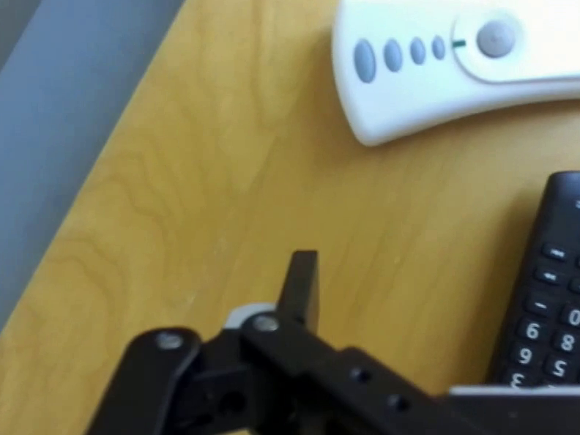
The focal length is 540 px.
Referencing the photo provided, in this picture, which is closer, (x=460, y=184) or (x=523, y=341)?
(x=523, y=341)

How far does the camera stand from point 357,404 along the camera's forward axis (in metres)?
0.083

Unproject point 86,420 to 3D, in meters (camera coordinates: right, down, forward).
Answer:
(-0.087, 0.088, 0.248)

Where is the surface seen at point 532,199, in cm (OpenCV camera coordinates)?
(10.9, -0.8, 23.1)

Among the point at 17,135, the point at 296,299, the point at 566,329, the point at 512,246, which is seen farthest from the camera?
the point at 17,135

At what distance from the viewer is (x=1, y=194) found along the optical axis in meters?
0.518

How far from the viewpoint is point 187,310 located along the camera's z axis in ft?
0.807

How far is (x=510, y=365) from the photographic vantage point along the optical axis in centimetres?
20.6

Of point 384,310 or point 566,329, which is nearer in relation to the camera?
point 566,329

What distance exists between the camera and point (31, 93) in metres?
0.517

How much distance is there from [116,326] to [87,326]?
1.2 cm

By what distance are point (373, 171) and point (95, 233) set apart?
127 millimetres

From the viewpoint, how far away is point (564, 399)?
0.090m

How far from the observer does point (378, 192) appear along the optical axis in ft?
0.783

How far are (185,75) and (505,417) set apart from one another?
208 mm

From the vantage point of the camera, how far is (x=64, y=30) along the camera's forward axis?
0.514m

